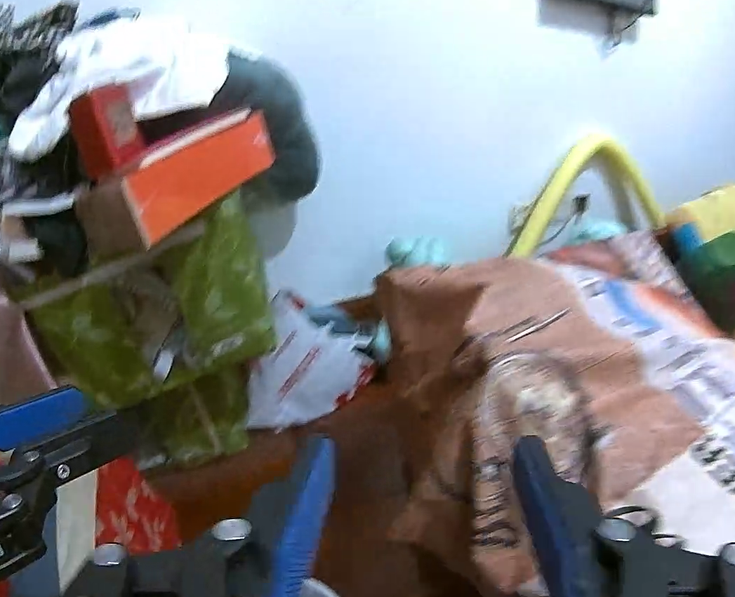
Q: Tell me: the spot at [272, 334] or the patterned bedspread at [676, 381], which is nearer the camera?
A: patterned bedspread at [676, 381]
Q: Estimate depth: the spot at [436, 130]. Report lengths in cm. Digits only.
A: 109
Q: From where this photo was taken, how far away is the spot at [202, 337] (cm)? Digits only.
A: 68
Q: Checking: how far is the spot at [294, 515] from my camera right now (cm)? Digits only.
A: 8
